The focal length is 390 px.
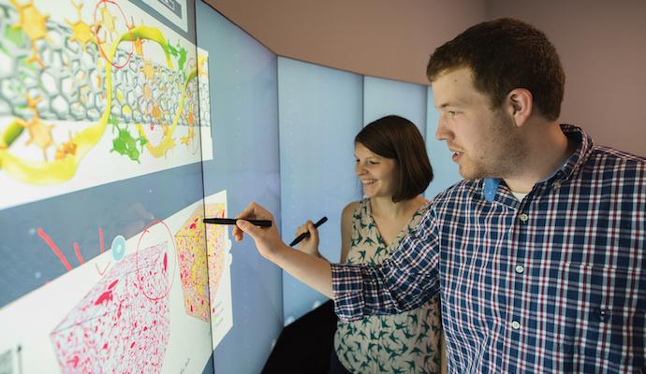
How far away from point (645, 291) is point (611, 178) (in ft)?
0.76

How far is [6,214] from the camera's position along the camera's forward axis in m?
0.53

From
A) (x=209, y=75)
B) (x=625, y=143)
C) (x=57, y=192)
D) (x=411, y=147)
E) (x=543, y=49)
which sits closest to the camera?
(x=57, y=192)

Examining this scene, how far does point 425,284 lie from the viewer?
43.6 inches

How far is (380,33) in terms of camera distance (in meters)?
3.15

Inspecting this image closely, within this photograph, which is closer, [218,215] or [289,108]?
[218,215]

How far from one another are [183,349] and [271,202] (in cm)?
115

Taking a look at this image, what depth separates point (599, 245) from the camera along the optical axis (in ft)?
2.65

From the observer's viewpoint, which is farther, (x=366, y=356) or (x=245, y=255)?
(x=245, y=255)

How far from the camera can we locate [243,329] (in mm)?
1760

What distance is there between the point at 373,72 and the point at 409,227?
1946 mm

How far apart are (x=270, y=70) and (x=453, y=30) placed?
112 inches

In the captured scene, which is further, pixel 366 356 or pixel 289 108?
pixel 289 108

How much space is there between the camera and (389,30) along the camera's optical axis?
326cm

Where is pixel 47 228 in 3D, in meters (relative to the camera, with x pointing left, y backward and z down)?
(0.42, -0.60, 0.06)

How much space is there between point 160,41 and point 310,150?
1.72m

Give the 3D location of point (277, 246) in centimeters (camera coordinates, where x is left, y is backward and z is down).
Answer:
(12, -107, 16)

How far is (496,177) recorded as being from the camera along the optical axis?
0.92 m

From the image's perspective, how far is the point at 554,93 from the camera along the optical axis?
87 cm

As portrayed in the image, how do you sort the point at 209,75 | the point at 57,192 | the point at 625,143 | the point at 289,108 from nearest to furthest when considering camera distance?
the point at 57,192 → the point at 209,75 → the point at 289,108 → the point at 625,143

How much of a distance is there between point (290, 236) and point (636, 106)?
382 cm

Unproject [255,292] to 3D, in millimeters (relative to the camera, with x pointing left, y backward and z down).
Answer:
(331, -1910, 513)

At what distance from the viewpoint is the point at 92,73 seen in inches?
27.5
